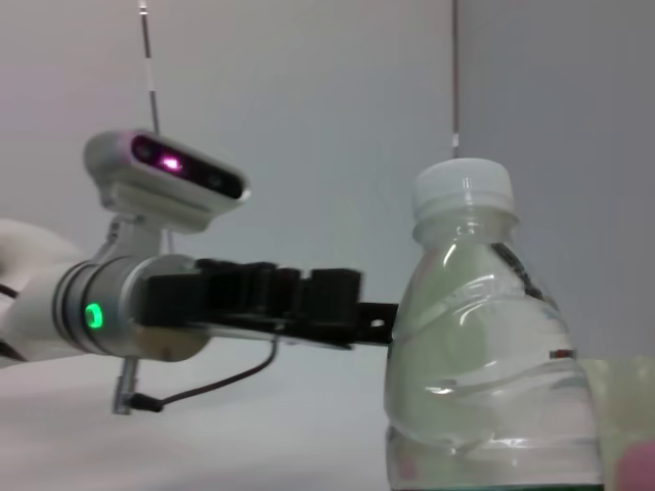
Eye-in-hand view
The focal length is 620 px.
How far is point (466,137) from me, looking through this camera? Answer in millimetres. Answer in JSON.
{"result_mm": 835}
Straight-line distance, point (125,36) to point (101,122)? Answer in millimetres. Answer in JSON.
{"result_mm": 103}
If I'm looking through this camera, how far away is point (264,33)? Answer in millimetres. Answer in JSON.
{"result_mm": 764}
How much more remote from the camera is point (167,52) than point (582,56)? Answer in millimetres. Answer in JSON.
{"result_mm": 138}
